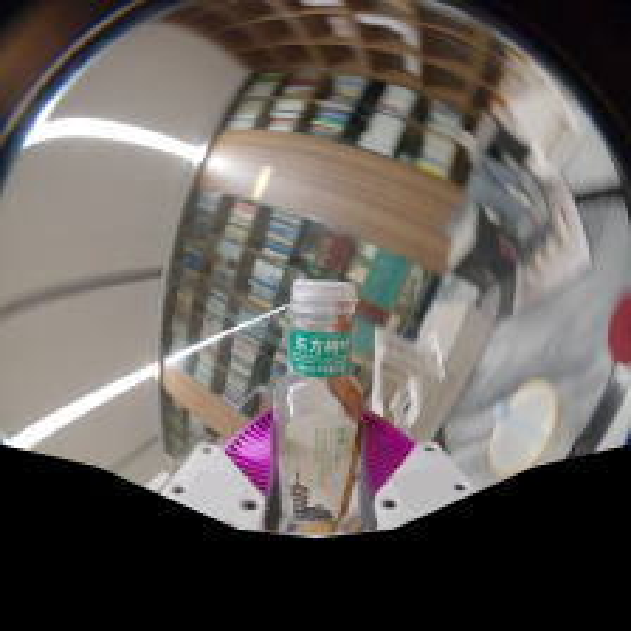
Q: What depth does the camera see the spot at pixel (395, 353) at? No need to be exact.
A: about 53 centimetres
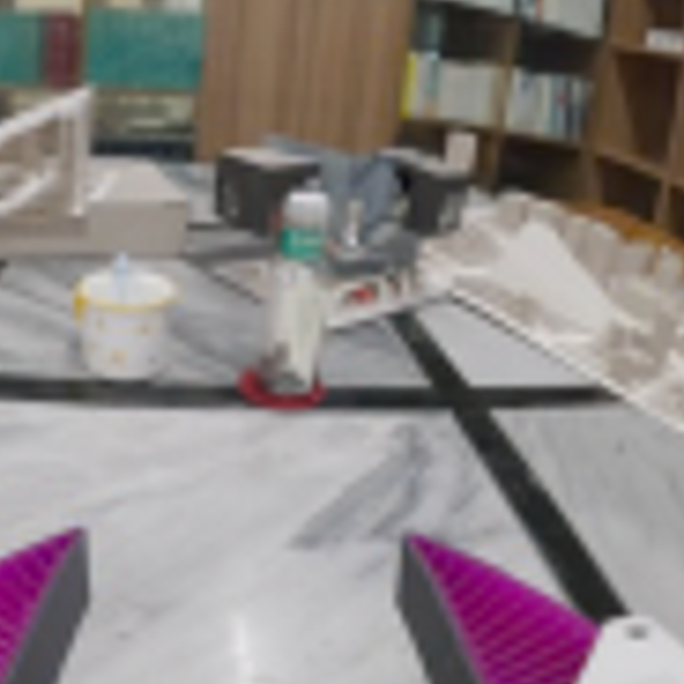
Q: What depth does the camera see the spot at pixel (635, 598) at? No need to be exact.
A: about 46 centimetres
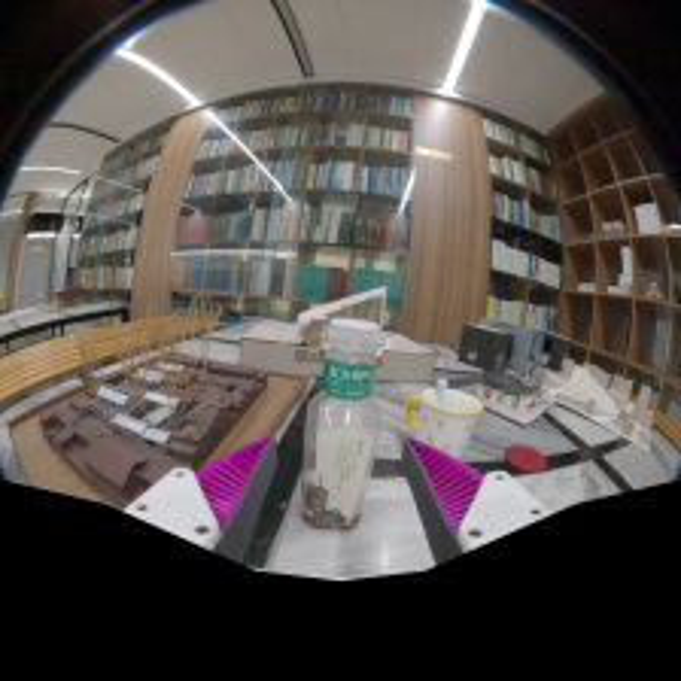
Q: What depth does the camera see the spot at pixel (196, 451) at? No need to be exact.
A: about 25 centimetres
